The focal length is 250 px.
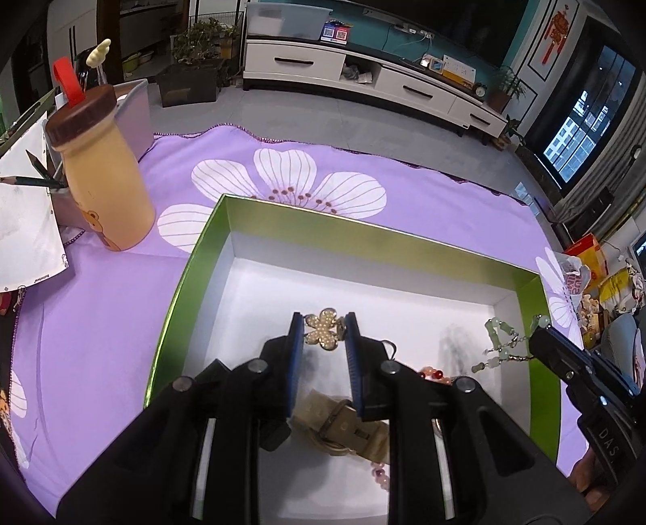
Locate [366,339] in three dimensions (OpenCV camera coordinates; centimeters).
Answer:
(1.8, 3.4, 9.5)

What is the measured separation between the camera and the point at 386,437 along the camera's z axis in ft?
0.318

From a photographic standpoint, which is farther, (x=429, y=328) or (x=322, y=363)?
(x=429, y=328)

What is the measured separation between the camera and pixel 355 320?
0.113 metres

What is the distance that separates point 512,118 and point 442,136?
104.9cm

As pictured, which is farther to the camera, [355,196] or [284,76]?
[284,76]

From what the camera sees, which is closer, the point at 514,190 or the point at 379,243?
the point at 379,243

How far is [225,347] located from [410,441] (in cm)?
14.6

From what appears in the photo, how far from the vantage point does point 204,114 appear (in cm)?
108.1

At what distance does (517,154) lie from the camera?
6.375 feet

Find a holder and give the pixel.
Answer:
[65, 207]

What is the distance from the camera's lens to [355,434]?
3.79 inches

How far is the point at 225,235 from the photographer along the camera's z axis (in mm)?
157

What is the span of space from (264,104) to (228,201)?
140.4 centimetres

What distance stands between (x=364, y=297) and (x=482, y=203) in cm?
28.6

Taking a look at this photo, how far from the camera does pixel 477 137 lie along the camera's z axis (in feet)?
5.721

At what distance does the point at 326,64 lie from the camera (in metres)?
1.181

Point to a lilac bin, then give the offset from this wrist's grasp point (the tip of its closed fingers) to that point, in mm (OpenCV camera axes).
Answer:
(135, 117), offset (-222, -199, 65)

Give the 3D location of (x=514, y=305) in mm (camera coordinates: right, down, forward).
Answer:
(194, 50, 192)
